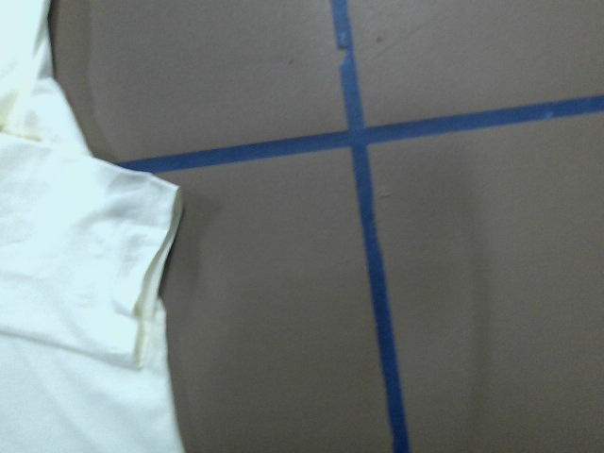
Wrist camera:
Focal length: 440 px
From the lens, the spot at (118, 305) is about 266 mm away.
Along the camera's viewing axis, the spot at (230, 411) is 268 mm out.
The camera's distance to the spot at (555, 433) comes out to 254 mm.
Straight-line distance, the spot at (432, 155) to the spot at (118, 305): 210 mm.
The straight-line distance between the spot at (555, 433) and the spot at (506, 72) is 214 mm.
